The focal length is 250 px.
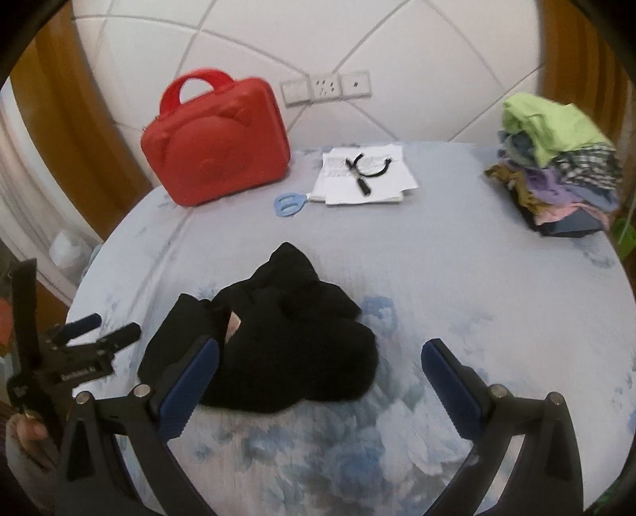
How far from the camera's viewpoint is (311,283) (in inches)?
12.49

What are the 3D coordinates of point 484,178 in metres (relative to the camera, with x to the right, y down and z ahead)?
(0.367, -0.197, 0.425)

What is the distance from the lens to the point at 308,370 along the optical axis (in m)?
0.231

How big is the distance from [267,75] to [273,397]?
0.750 meters

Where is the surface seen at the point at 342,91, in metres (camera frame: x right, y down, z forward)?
(0.070, -0.504, 0.567)

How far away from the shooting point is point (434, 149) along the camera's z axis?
0.516 meters

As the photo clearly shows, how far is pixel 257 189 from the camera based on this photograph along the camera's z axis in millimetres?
520

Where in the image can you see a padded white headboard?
[398, 52]

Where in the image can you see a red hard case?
(217, 147)

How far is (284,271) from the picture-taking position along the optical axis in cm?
33.1

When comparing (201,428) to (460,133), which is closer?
(201,428)

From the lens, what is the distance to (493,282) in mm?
294

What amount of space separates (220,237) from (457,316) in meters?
0.429

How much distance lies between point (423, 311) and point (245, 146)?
41.8cm

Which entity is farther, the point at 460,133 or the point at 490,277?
the point at 460,133

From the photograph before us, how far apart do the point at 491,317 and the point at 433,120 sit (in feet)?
2.122

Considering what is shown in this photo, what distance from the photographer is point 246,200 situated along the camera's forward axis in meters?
0.504

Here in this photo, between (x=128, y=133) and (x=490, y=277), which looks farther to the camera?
(x=128, y=133)

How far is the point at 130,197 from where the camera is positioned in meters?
0.721
